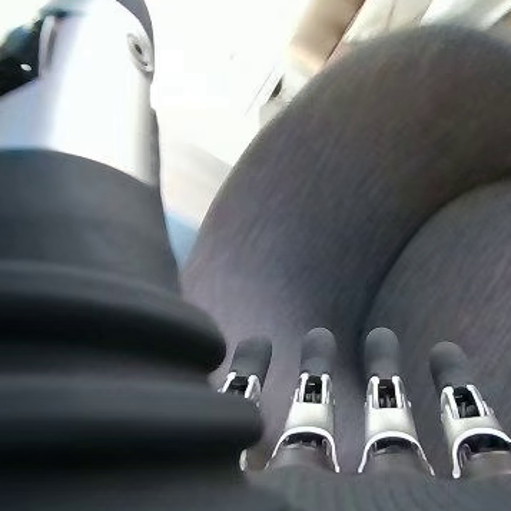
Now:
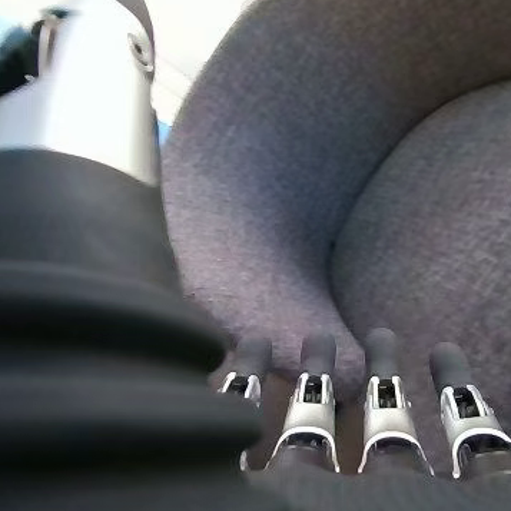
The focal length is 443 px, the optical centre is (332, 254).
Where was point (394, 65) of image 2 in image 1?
[407, 164]
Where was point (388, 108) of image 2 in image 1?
[403, 202]
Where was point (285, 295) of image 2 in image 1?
hidden
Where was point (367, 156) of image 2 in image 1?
[385, 247]
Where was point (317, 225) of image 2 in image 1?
[339, 317]
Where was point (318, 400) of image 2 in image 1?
on the gripper
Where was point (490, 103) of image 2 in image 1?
[504, 198]
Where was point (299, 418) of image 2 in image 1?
on the gripper
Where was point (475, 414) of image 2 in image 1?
on the gripper
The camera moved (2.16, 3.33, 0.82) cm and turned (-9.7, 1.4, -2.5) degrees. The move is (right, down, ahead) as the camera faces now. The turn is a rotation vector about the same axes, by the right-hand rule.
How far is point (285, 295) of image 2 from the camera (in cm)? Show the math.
Match in image 1: hidden, so can't triangulate
Depth ≈ 65.9 cm
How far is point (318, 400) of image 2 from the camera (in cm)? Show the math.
Match in image 1: it moves with the camera, so can't triangulate
Depth ≈ 12.9 cm
